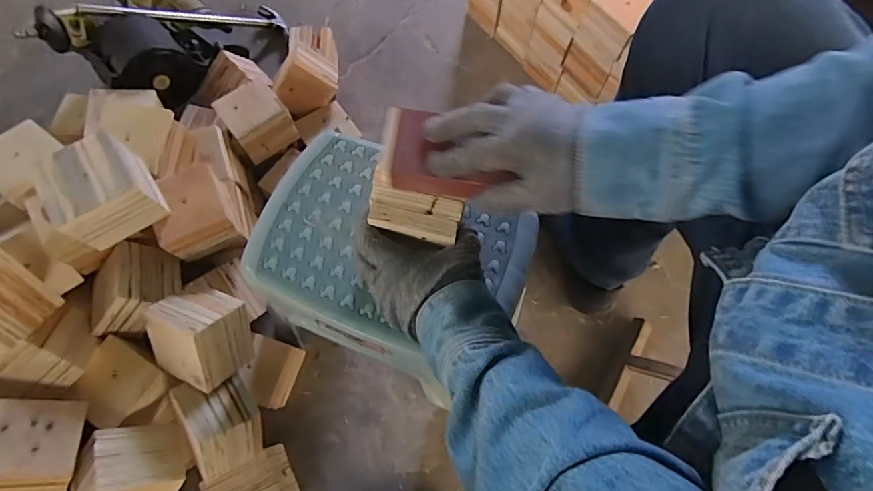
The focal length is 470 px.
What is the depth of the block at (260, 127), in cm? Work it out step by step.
Edge pixels: (234, 89), (280, 152)
True size: about 13.2 cm
Size in pixels = sqrt((280 - 234)^2 + (152 - 89)^2) = 78 px
Distance from the camera = focal length * true size / size in pixels = 470 * 13.2 / 78 = 79.5 cm
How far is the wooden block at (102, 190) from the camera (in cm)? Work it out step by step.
Edge pixels: (47, 219), (146, 166)
True size: about 13.7 cm
Size in pixels = sqrt((146 - 47)^2 + (219 - 166)^2) = 112 px
Distance from the camera = focal length * true size / size in pixels = 470 * 13.7 / 112 = 57.5 cm
